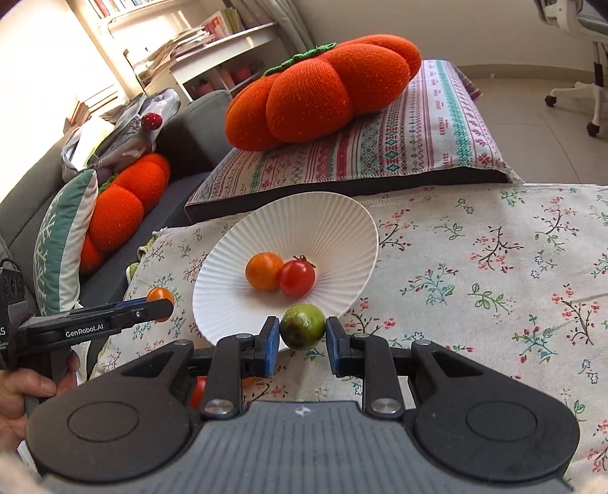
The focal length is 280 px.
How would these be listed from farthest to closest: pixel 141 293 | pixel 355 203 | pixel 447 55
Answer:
pixel 447 55 > pixel 141 293 > pixel 355 203

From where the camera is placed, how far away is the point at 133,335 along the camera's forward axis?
1.252ft

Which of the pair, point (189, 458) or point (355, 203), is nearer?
point (189, 458)

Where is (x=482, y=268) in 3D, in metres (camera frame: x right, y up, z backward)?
(0.171, -0.010, -0.228)

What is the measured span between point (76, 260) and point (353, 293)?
0.563 m

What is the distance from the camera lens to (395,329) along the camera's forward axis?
0.760 feet

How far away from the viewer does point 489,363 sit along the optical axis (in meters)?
0.171

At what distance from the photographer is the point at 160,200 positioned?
0.630 m

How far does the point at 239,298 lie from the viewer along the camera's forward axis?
1.028 feet

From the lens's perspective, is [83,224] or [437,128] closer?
[437,128]

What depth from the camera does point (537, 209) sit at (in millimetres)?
228

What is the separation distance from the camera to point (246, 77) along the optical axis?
5.318 ft

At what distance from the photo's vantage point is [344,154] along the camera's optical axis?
36.1cm

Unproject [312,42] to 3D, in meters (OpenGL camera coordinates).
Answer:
(0.084, 1.508, -1.559)

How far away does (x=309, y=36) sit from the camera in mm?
1515

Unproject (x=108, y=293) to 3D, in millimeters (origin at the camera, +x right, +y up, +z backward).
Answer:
(-386, -72, -469)

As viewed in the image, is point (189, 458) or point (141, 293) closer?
point (189, 458)

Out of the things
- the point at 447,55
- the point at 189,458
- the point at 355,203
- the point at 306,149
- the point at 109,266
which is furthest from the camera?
the point at 447,55

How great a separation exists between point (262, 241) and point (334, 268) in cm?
11.4

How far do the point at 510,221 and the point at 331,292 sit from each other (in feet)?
0.677

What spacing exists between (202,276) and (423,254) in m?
0.253

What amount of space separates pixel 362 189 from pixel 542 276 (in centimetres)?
24.3

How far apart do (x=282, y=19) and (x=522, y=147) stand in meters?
1.586
